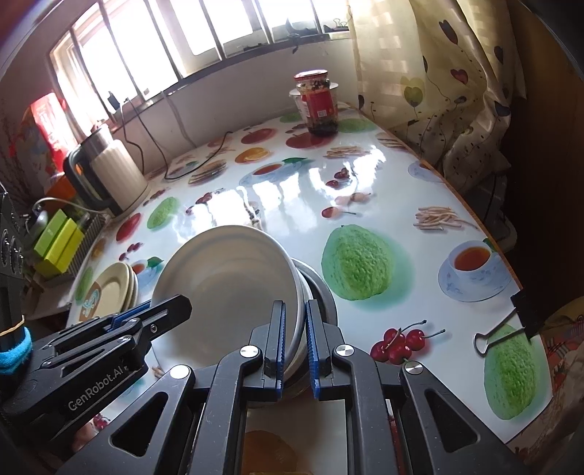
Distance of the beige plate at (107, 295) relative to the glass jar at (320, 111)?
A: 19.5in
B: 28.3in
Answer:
A
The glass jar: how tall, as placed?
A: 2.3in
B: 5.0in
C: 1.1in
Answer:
B
